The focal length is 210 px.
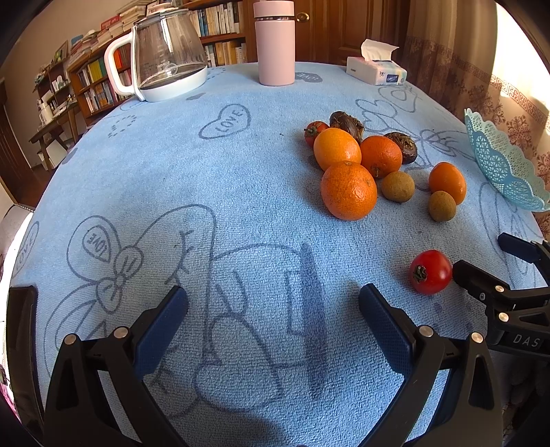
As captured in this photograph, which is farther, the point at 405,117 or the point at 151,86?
the point at 151,86

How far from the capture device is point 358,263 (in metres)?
0.119

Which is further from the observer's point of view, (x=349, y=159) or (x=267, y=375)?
(x=349, y=159)

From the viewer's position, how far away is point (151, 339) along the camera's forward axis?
6.5 cm

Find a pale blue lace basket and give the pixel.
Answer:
(505, 165)

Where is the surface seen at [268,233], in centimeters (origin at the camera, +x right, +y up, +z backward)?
(-0.2, -0.4, -13.3)

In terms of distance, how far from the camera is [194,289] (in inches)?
4.34

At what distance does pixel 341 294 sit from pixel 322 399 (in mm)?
58

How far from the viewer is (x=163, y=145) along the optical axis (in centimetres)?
19.8

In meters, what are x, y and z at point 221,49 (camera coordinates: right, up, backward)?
(-0.281, 0.965, -0.824)

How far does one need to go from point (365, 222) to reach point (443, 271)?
0.064m

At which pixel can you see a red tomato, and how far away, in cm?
(430, 272), 9.2 cm

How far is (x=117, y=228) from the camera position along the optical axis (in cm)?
13.6

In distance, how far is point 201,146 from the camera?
0.632 ft

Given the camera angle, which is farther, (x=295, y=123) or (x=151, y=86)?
(x=151, y=86)

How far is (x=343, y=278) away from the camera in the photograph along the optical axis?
113mm

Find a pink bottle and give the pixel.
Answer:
(275, 43)

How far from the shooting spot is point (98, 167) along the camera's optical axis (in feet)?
0.596

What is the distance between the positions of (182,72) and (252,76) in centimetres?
13.3

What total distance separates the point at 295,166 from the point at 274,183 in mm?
27

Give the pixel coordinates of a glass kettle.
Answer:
[165, 55]
